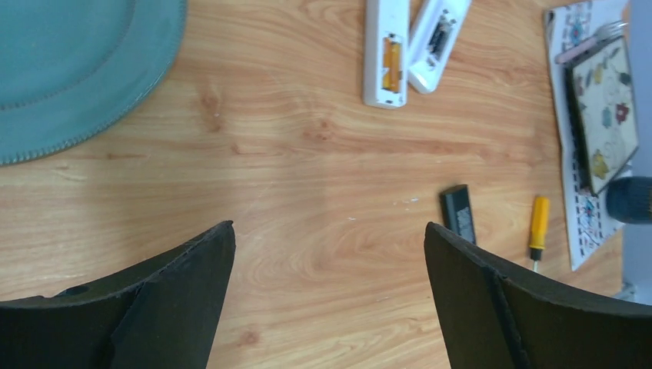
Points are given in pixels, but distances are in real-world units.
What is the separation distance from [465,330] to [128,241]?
0.20 meters

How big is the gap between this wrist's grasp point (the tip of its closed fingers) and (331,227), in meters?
0.14

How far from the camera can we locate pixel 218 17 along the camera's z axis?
230 millimetres

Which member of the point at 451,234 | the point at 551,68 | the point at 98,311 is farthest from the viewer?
the point at 551,68

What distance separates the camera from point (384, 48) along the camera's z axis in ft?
0.94

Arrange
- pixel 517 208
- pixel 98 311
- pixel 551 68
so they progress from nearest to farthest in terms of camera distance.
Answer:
pixel 98 311 → pixel 517 208 → pixel 551 68

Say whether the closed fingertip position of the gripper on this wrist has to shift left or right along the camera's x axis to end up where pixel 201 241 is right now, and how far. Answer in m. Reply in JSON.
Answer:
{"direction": "left", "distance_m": 0.043}

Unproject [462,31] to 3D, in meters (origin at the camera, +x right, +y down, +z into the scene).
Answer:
(0.147, -0.176, 0.371)

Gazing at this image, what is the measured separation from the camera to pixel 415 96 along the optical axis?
13.13 inches

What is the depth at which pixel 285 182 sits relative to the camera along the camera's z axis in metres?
0.26

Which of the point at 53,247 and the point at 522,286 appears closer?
the point at 522,286

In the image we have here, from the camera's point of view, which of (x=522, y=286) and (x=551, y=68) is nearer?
(x=522, y=286)

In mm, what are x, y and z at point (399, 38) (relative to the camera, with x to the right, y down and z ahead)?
(60, -133, 295)

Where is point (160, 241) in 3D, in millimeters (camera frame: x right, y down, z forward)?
(-111, 35, 214)

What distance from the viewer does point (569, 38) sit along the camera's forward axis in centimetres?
49.2

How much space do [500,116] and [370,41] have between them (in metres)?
0.22

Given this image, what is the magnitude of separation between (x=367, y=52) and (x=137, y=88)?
184 mm

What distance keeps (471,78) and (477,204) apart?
0.483ft

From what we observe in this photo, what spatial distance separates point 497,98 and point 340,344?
34.0cm

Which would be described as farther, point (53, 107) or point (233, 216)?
point (233, 216)

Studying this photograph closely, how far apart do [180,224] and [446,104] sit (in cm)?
28.7

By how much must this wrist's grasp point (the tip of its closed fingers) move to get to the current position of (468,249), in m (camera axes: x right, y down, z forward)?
(0.047, 0.003, -0.039)

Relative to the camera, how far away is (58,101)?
0.567 ft

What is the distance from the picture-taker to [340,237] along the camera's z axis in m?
0.29

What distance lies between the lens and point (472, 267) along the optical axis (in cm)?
9.9

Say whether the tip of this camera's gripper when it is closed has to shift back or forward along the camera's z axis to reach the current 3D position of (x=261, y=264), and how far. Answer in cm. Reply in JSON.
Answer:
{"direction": "forward", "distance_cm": 10.3}

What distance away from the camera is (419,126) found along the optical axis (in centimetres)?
33.8
